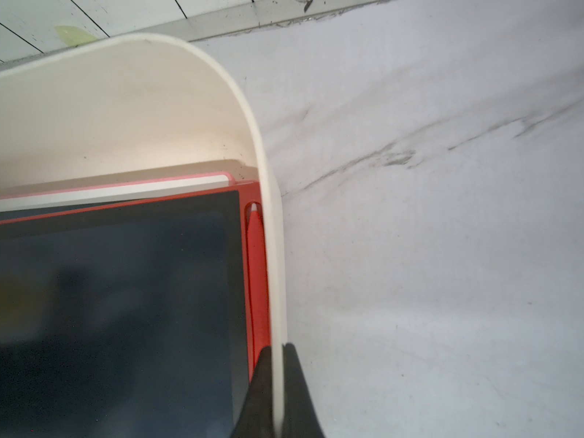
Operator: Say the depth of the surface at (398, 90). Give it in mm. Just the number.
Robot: 138
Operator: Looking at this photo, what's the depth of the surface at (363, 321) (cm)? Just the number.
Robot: 12.9
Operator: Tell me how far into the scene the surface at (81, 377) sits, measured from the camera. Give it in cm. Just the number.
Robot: 12.5
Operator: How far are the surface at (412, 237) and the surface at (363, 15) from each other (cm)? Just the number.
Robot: 12.4
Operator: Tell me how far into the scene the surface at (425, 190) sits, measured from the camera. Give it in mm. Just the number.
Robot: 131
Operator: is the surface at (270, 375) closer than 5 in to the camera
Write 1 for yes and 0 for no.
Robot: 1
